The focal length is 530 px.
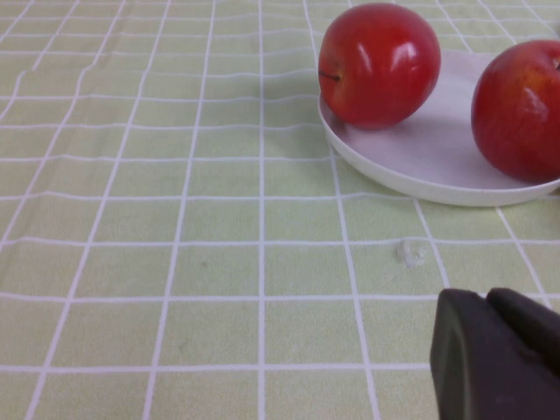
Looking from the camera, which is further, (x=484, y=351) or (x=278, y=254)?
(x=278, y=254)

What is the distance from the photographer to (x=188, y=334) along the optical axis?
0.251 metres

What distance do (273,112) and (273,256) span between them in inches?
5.88

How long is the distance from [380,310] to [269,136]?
16.3cm

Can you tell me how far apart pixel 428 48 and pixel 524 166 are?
0.308 ft

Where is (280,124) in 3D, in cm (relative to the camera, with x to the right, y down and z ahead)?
(0.3, -7.1, 38.6)

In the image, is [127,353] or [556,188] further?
[556,188]

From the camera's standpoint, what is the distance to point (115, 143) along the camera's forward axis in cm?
36.5

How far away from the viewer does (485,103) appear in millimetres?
319

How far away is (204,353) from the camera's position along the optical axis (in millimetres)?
243

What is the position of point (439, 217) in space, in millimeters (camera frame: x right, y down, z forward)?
(96, -3, 314)

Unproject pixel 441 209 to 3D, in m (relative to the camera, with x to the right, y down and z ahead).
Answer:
(0.099, -0.007, 0.320)

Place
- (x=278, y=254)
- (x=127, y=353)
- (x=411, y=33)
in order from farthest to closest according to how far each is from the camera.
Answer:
(x=411, y=33)
(x=278, y=254)
(x=127, y=353)

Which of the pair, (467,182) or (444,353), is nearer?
(444,353)

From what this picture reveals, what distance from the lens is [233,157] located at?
0.356 metres

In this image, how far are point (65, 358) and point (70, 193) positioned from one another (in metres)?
0.119

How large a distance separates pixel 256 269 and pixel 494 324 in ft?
0.638

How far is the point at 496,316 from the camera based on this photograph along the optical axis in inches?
3.83

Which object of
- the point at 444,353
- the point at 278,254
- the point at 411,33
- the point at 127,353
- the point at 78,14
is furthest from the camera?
the point at 78,14

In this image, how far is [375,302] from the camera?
0.267 meters

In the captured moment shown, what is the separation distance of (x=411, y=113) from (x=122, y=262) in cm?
21.0

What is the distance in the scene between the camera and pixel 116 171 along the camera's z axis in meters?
0.341

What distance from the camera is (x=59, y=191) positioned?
0.326 meters
